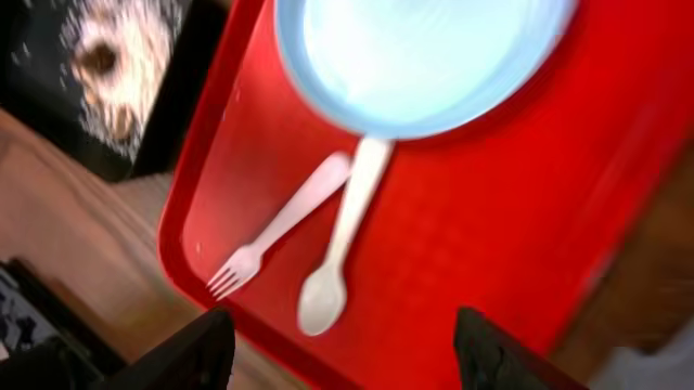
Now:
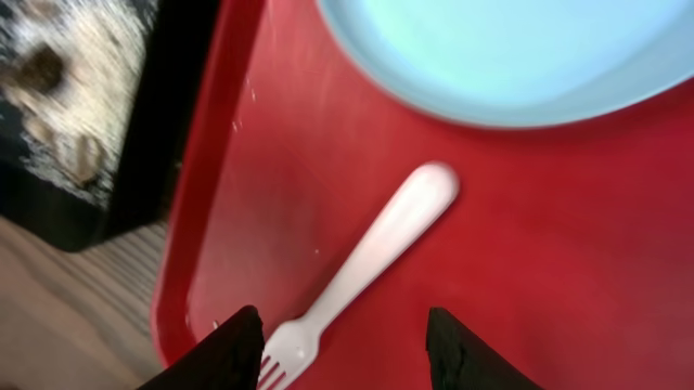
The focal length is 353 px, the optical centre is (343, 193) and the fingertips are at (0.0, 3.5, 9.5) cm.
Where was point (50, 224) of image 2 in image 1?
[95, 165]
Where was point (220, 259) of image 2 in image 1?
[206, 200]
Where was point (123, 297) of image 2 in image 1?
[138, 222]
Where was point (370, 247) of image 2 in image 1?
[296, 202]
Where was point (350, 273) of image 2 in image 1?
[283, 217]
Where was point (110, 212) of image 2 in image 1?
[136, 161]
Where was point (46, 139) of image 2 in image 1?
[96, 106]
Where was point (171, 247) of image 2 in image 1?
[176, 185]
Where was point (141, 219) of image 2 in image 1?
[156, 168]
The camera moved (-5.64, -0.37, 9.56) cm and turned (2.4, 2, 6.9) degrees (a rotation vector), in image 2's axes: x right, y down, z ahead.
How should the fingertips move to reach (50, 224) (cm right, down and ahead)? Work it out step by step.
Same point in image 1: (95, 165)
Lens distortion: small
Corrected for the turn = (95, 165) rotated by (-2.4, -2, -6.9) degrees = (76, 211)
Parallax in x = 76 - 50 = 26 px
Pixels from centre = 76 - 343 = -267 px
Depth = (focal length · move right - pixels from centre · move ahead) / parallax = (353 · (-5.64) - (-267) · 9.56) / 26 = (-1990.92 - (-2552.52)) / 26 = 561.6 / 26 = 21.6 cm
Right of the camera ≈ -18.2 cm
Down from the camera ≈ 1.9 cm
Offset = (right, down, depth) - fingertips = (-18.2, 1.9, 21.6) - (0.0, 3.5, 9.5) = (-18.2, -1.6, 12.1) cm
If I closed now, would that point be between the fingertips? no
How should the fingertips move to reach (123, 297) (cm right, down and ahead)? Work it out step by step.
Same point in image 1: (138, 222)
Lens distortion: small
Corrected for the turn = (138, 222) rotated by (-2.4, -2, -6.9) degrees = (126, 264)
Parallax in y = 264 - 297 = -33 px
Pixels from centre = 264 - 193 = 71 px
Depth = (focal length · move down - pixels from centre · move ahead) / parallax = (353 · (-0.37) - 71 · 9.56) / (-33) = (-130.61 - 678.76) / (-33) = -809.37 / (-33) = 24.5 cm
Right of the camera ≈ -15.5 cm
Down from the camera ≈ 7.3 cm
Offset = (right, down, depth) - fingertips = (-15.5, 7.3, 24.5) - (0.0, 3.5, 9.5) = (-15.5, 3.8, 15.0) cm
If I closed now, would that point be between the fingertips? no
